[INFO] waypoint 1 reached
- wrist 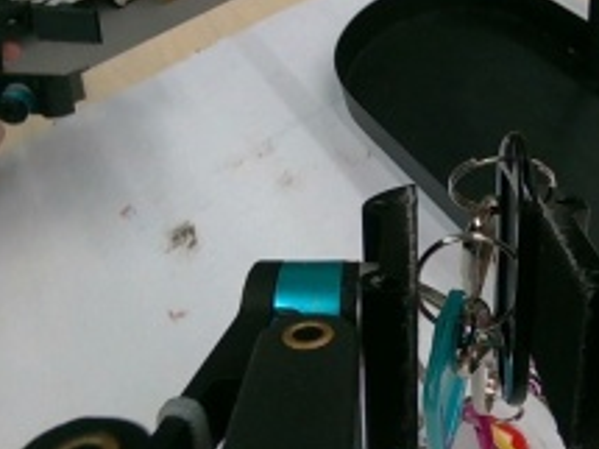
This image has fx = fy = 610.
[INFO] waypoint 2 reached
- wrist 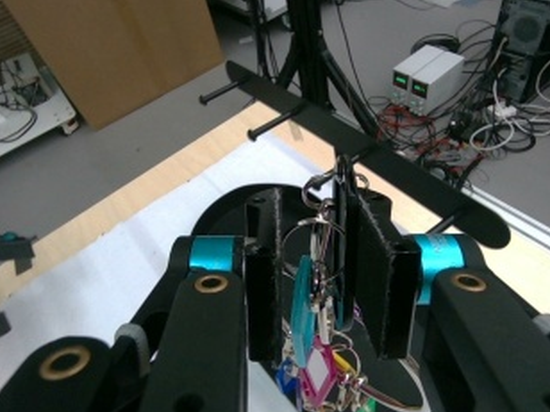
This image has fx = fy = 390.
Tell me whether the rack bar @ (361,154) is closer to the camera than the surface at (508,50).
yes
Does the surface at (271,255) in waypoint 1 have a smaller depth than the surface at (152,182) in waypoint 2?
yes
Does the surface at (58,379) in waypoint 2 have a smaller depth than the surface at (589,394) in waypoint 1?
yes
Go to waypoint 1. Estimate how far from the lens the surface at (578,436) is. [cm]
8.0 cm
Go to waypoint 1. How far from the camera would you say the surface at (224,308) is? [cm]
35.4 cm
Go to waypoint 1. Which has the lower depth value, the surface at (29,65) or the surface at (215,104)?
the surface at (215,104)
